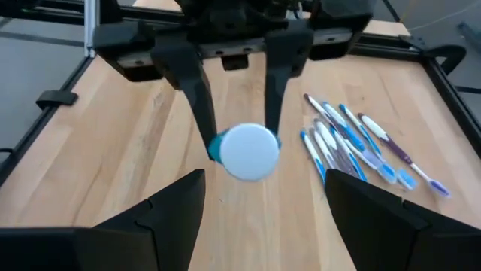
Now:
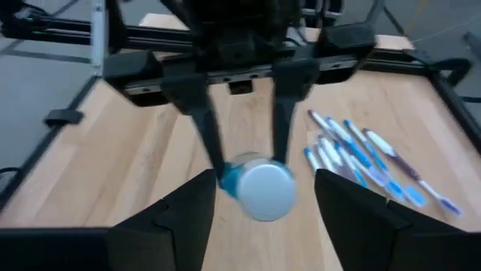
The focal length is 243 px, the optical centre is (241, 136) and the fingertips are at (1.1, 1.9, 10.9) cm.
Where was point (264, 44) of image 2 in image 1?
[257, 15]
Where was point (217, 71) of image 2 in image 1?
[209, 43]
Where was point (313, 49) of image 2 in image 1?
[306, 22]
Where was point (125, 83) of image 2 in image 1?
[117, 55]
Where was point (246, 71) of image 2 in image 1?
[238, 43]
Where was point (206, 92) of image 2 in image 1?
[197, 64]
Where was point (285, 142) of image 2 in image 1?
[278, 115]
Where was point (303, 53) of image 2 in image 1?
[296, 25]
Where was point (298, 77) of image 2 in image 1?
[291, 47]
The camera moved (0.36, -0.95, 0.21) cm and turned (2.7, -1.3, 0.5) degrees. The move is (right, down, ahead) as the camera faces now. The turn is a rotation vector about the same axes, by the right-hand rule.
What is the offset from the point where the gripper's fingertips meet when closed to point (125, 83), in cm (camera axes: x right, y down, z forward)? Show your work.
In image 1: (117, 55)
Lens distortion: small, but the point shifts too little to triangulate reliably
Estimated depth ≈ 16.8 cm
Right of the camera = (x - centre x) * depth / focal length = (125 - 241) * 16.8 / 243 = -8.0 cm
Down from the camera = (y - centre y) * depth / focal length = (83 - 136) * 16.8 / 243 = -3.7 cm
From the fingertips = (right, down, depth) - fingertips = (-8.0, -3.7, 16.8) - (1.1, 1.9, 10.9) = (-9.1, -5.6, 5.9) cm
If I closed now, would that point be between the fingertips? no
